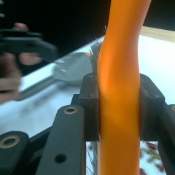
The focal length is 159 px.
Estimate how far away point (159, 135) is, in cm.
7.8
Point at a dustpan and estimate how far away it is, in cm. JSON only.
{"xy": [69, 71], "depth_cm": 45.2}
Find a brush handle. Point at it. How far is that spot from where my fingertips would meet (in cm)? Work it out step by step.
Where the fingertips would meet: at (115, 96), depth ~ 11.2 cm
Brush handle: at (120, 90), depth ~ 7.9 cm
Forward = object depth - fingertip depth = 7.9 - 11.2 = -3.3 cm
Right of the fingertips ~ 0.0 cm
Down from the fingertips ~ -0.5 cm
Straight-line distance = sqrt(forward**2 + right**2 + down**2) = sqrt((-3.3)**2 + 0.0**2 + (-0.5)**2) = 3.3 cm
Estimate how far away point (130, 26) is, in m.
0.071
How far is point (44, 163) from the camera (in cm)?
4.6
